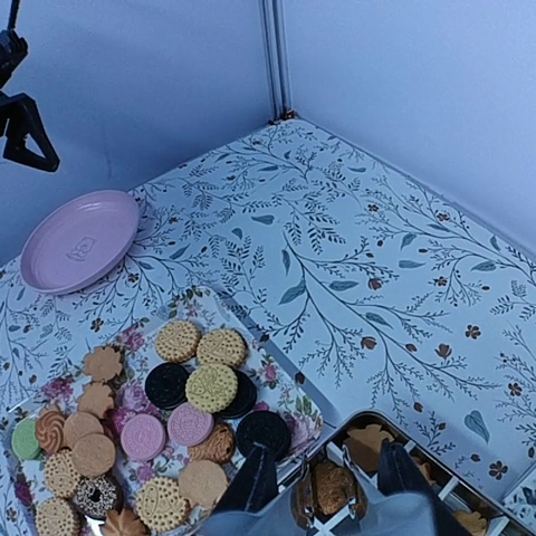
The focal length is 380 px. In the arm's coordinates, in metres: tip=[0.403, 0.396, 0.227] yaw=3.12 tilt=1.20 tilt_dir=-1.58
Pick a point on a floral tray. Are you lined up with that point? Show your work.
Floral tray: pixel (280, 395)
Spot straight below the gripper: (336, 518)
Error right in the picture ≈ -0.047 m
Error up in the picture ≈ 0.114 m
Picture right, in the arm's axes = (cos(yaw), sin(yaw)) = (cos(3.12), sin(3.12)) = (-1.000, 0.022)
Picture up, in the arm's axes = (-sin(yaw), cos(yaw)) = (-0.022, -1.000)
Move = error right · picture right + error up · picture up = -0.047 · (-1.000, 0.022) + 0.114 · (-0.022, -1.000) = (0.044, -0.115) m
Target = tip + move = (0.403, 0.396) + (0.044, -0.115) = (0.447, 0.281) m
Distance to move = √(0.044² + (-0.115)²) = 0.123 m
Lined up (within 0.02 m)? 0.123 ≥ 0.02, so no
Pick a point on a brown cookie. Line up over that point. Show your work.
Brown cookie: pixel (216, 449)
Spot straight below the gripper: (336, 518)
Error right in the picture ≈ -0.099 m
Error up in the picture ≈ 0.059 m
Picture right, in the arm's axes = (cos(yaw), sin(yaw)) = (cos(3.12), sin(3.12)) = (-1.000, 0.022)
Picture up, in the arm's axes = (-sin(yaw), cos(yaw)) = (-0.022, -1.000)
Move = error right · picture right + error up · picture up = -0.099 · (-1.000, 0.022) + 0.059 · (-0.022, -1.000) = (0.098, -0.061) m
Target = tip + move = (0.403, 0.396) + (0.098, -0.061) = (0.501, 0.335) m
Distance to move = √(0.098² + (-0.061)²) = 0.115 m
Lined up before moving (within 0.02 m)? 0.115 ≥ 0.02, so no
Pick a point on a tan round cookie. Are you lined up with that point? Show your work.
Tan round cookie: pixel (176, 341)
Spot straight below the gripper: (336, 518)
Error right in the picture ≈ -0.153 m
Error up in the picture ≈ 0.164 m
Picture right, in the arm's axes = (cos(yaw), sin(yaw)) = (cos(3.12), sin(3.12)) = (-1.000, 0.022)
Picture up, in the arm's axes = (-sin(yaw), cos(yaw)) = (-0.022, -1.000)
Move = error right · picture right + error up · picture up = -0.153 · (-1.000, 0.022) + 0.164 · (-0.022, -1.000) = (0.149, -0.167) m
Target = tip + move = (0.403, 0.396) + (0.149, -0.167) = (0.552, 0.229) m
Distance to move = √(0.149² + (-0.167)²) = 0.224 m
Lined up (within 0.02 m)? 0.224 ≥ 0.02, so no
